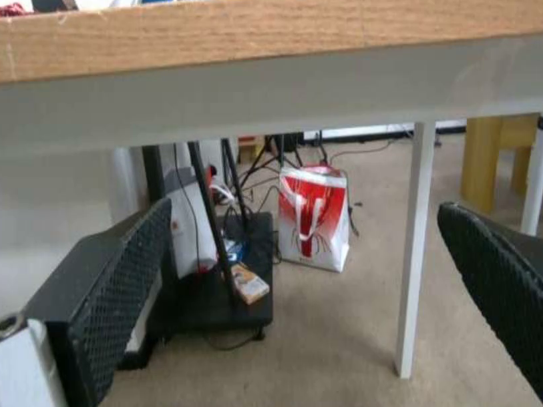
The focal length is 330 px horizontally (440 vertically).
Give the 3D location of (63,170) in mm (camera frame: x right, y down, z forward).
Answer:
(-546, -65, 856)

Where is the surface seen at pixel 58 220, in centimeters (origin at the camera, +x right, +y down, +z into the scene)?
(-58.6, 3.5, 89.7)

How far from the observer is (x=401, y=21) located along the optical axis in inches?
5.23

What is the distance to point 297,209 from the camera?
4.401 ft

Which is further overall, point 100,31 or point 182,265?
point 182,265

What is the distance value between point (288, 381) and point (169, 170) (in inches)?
28.22

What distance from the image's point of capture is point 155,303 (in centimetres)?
114.5

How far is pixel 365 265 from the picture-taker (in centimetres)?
138.7

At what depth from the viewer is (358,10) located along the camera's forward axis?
13.2 cm

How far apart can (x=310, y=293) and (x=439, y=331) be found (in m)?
0.454

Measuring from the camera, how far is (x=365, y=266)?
4.552ft

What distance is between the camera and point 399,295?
121.4 cm

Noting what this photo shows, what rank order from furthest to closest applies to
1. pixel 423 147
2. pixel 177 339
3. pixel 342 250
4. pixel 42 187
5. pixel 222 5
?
pixel 342 250
pixel 177 339
pixel 42 187
pixel 423 147
pixel 222 5

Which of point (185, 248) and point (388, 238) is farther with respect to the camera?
point (388, 238)

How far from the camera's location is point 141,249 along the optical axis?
3.55 inches

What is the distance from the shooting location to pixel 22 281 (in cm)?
95.0

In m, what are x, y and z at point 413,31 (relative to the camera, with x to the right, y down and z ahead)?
(0.060, -0.054, 0.134)

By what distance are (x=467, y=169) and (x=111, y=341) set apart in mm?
2055

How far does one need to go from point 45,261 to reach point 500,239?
1.107 meters

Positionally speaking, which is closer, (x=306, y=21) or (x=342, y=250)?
(x=306, y=21)

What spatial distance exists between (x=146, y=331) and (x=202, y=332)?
0.183m

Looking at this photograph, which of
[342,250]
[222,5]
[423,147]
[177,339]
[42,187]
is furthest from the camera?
[342,250]
